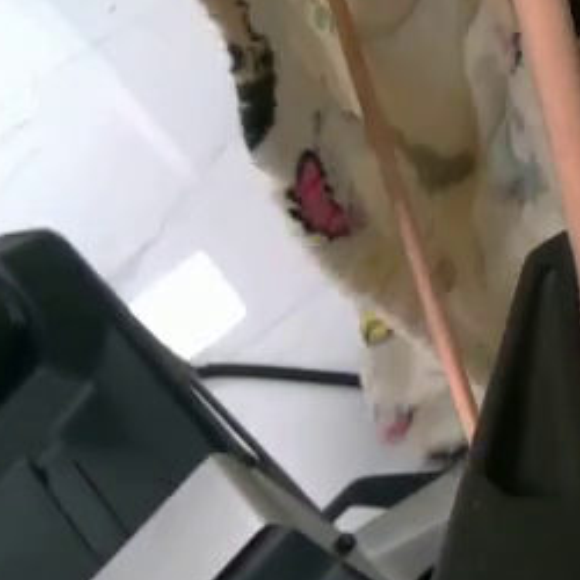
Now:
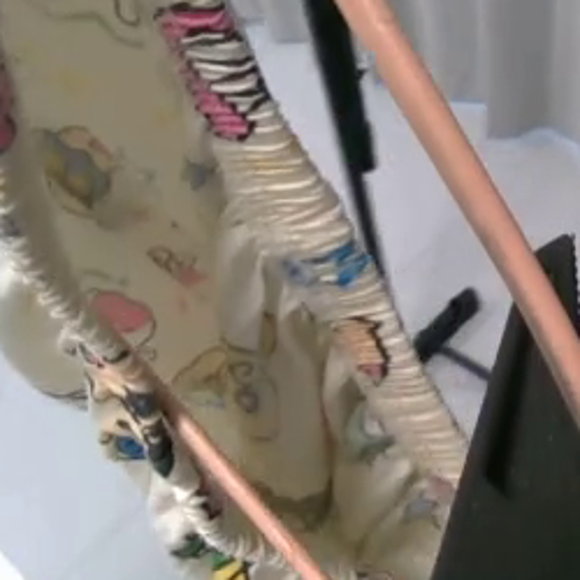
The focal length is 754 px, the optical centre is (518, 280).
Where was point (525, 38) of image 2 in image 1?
out of view
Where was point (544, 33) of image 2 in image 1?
out of view
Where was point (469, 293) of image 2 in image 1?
out of view
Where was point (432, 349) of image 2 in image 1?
out of view
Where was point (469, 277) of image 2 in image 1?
out of view
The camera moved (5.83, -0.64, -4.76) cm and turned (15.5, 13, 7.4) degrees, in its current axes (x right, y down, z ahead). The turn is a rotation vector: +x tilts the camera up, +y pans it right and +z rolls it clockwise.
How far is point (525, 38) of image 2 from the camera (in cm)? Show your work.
In image 1: out of view, so can't triangulate
Depth ≈ 152.5 cm
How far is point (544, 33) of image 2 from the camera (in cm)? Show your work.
In image 1: out of view, so can't triangulate
Depth ≈ 152.2 cm
